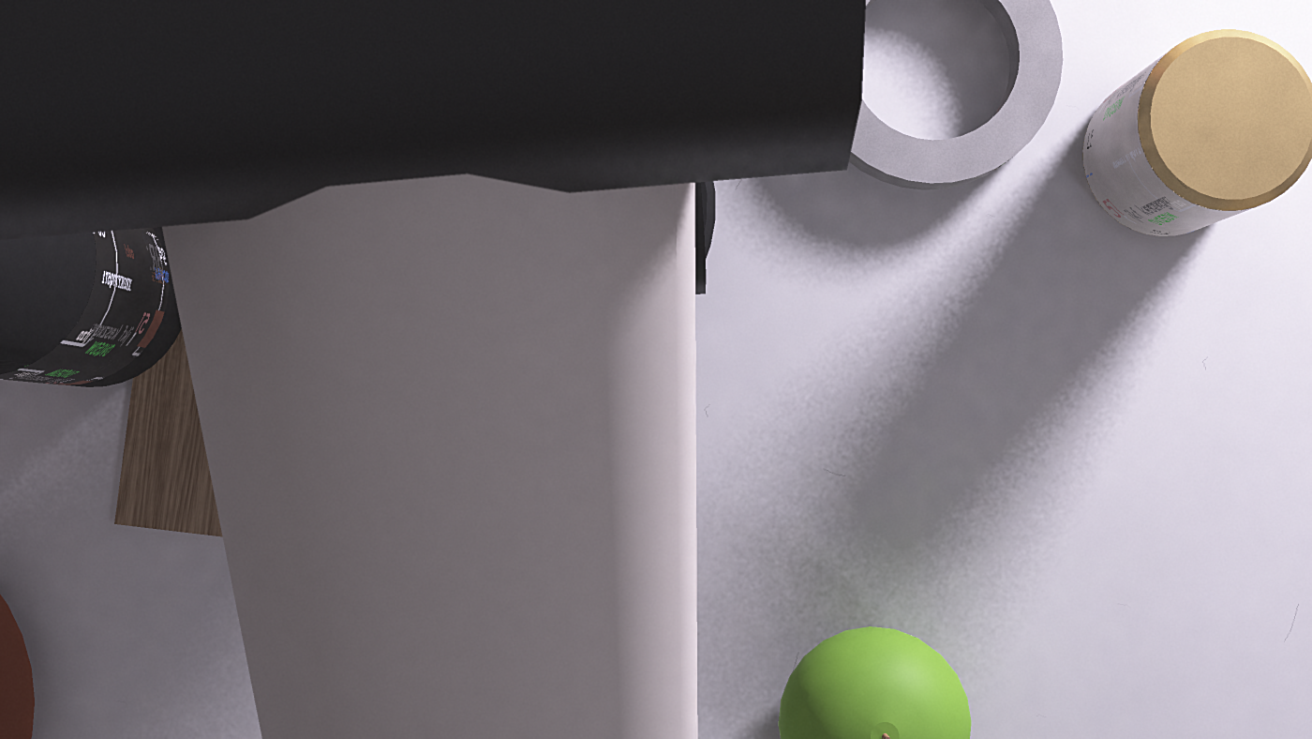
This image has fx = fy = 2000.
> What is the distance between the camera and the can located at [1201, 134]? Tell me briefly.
The camera is 80.4 centimetres from the can located at [1201, 134].
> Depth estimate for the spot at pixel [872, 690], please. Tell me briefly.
83.2 centimetres, roughly.
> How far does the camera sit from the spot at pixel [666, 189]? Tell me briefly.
27.1 centimetres, roughly.
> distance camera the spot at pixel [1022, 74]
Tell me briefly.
About 89.1 centimetres from the camera.
